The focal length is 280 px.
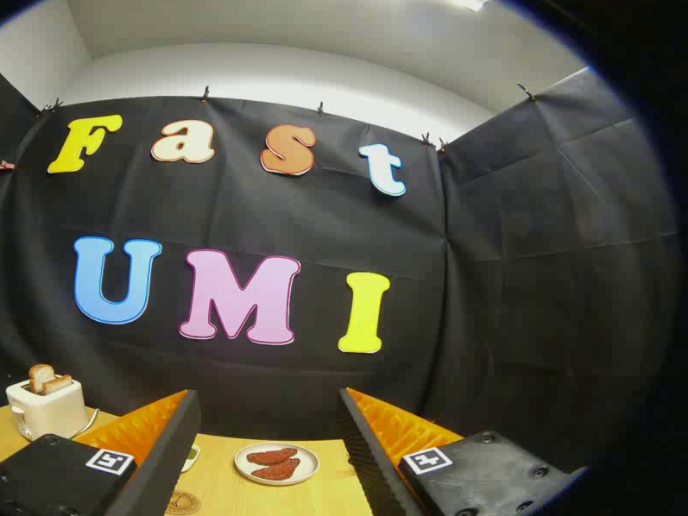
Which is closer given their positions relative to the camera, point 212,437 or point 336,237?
point 212,437

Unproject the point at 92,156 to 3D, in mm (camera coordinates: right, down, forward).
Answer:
(-897, -481, 684)

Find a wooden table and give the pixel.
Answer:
(275, 515)

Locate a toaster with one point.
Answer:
(46,408)

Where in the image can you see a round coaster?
(182,503)

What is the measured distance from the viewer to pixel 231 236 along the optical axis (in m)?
0.803

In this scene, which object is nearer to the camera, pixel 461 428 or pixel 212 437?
pixel 212 437

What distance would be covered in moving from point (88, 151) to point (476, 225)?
1529mm

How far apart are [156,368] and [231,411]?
0.273m

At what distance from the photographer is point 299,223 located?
2.920ft

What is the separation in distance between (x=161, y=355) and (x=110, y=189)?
671 millimetres

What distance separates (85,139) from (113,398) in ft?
3.767

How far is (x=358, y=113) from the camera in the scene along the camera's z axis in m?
1.173

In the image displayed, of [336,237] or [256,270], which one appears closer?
[256,270]

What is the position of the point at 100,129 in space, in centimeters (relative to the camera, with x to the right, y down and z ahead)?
(-92.2, -64.7, 71.2)

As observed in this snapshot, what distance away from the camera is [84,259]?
0.613m

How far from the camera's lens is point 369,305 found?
0.903 m

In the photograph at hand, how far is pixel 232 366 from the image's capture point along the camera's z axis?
0.711m

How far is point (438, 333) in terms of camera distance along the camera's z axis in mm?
974

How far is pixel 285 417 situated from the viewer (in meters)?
0.725
